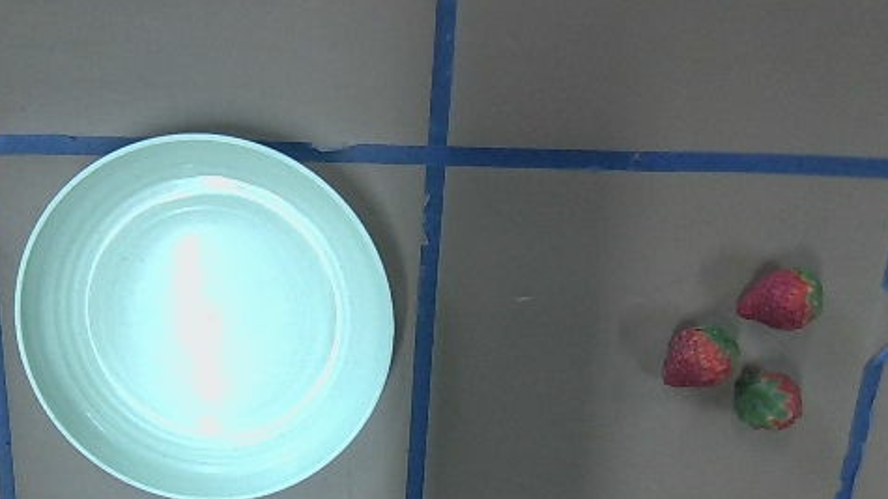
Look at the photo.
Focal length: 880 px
If someone claimed the strawberry near (784, 299) is smaller than the plate near (206, 322), would they be in error?

No.

If someone claimed the plate near (206, 322) is larger than the strawberry near (784, 299), would they be in error?

No.

